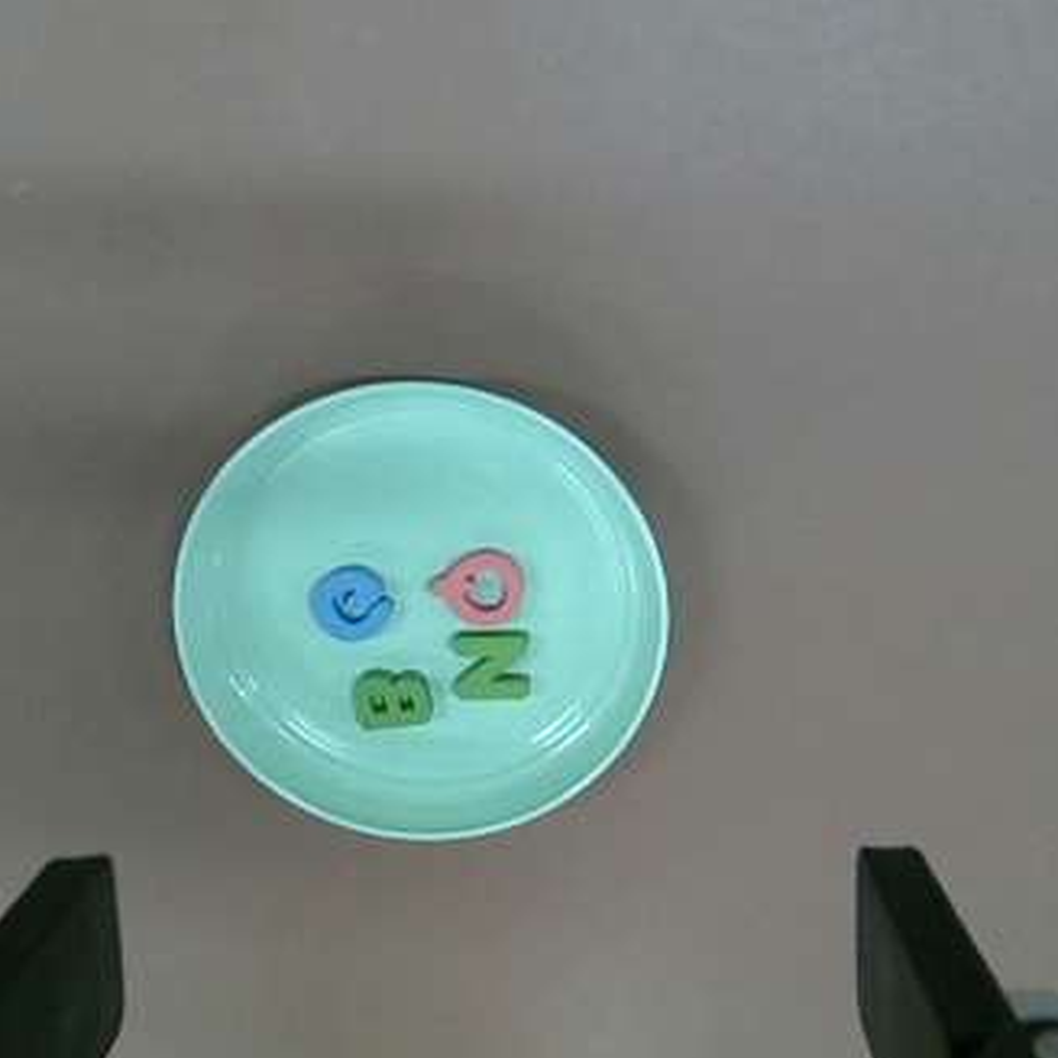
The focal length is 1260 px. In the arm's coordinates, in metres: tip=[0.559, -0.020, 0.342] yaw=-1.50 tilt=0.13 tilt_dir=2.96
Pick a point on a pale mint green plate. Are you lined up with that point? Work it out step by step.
Pale mint green plate: pixel (328, 668)
Going straight down, the gripper lands at: (560, 359)
Gap right in the image ~ -0.100 m
Gap up in the image ~ -0.130 m
Image right, in the arm's axes = (cos(yaw), sin(yaw)) = (cos(-1.50), sin(-1.50)) = (0.071, -0.997)
Image up, in the arm's axes = (-sin(yaw), cos(yaw)) = (0.997, 0.071)
Move = gap right * image right + gap up * image up = -0.100 * (0.071, -0.997) + (-0.130) * (0.997, 0.071) = (-0.137, 0.090) m
New position = tip + move = (0.559, -0.020) + (-0.137, 0.090) = (0.422, 0.070) m
Distance to move = sqrt((-0.137)**2 + 0.090**2) = 0.164 m
Lined up (within 0.02 m)? 0.164 >= 0.02, so no
